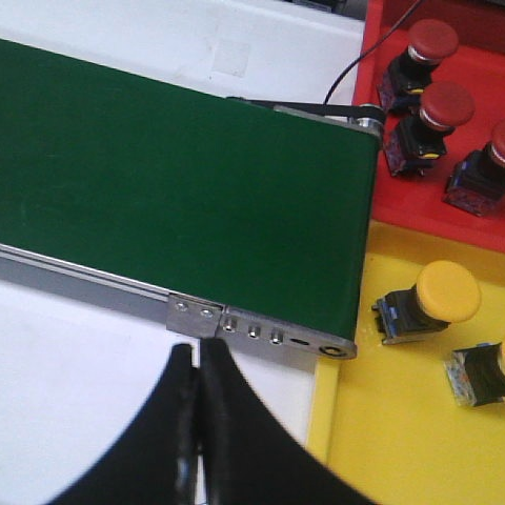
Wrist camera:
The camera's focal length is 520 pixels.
I'm the arm. In my wrist camera, how far is the red button at pixel (446, 102) above or below where I'm pointing (centimetres)?
up: 3.3 centimeters
I'm the arm. In my wrist camera, how far is the yellow tray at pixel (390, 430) above or below where I'm pointing (centimetres)?
down: 16.7 centimeters
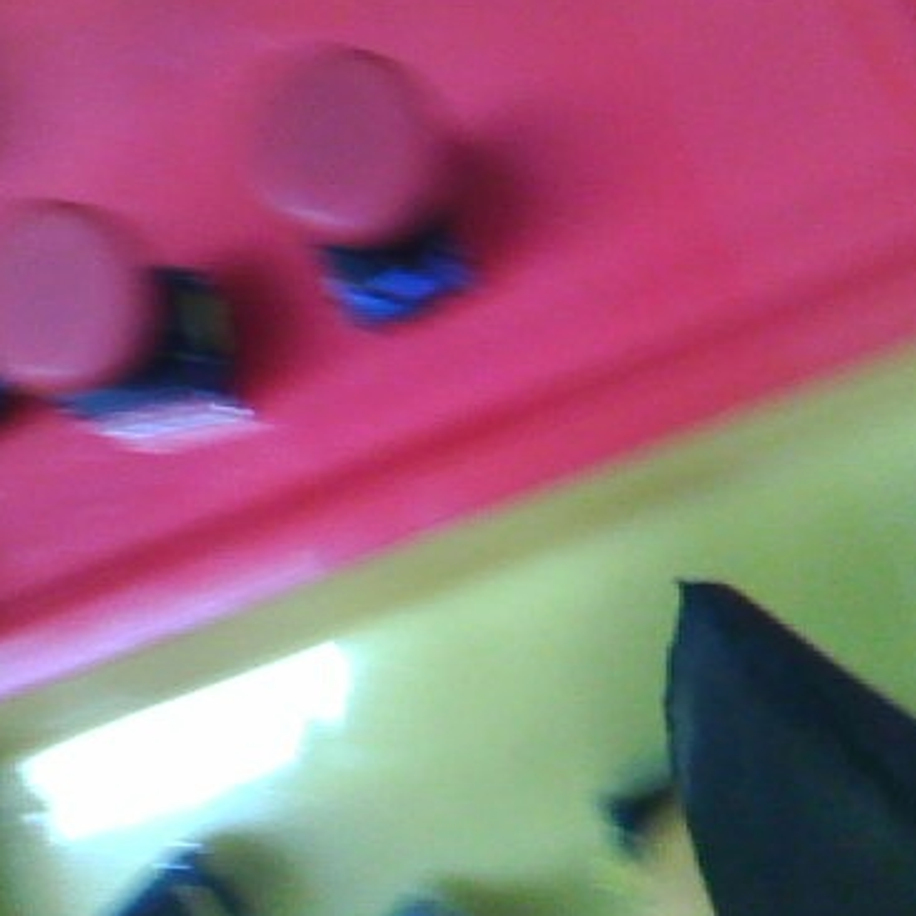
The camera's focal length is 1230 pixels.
I'm the arm. In my wrist camera, how far is the red tray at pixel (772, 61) above or below where I'm pointing (centimetres)?
up: 3.3 centimeters
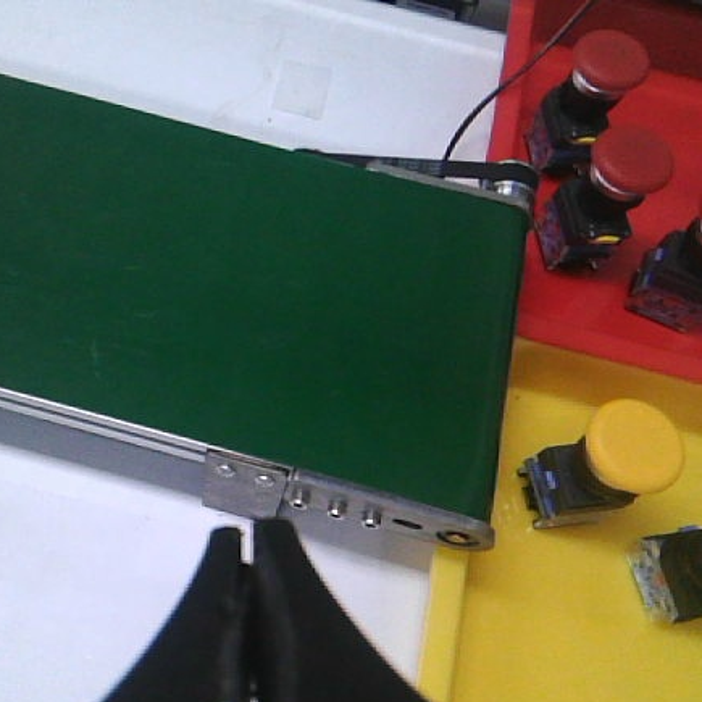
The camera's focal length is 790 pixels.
I'm the arm. In my wrist camera, how far is the yellow tray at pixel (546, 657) above or below where I'm pointing (centimetres)?
down: 16.7 centimeters
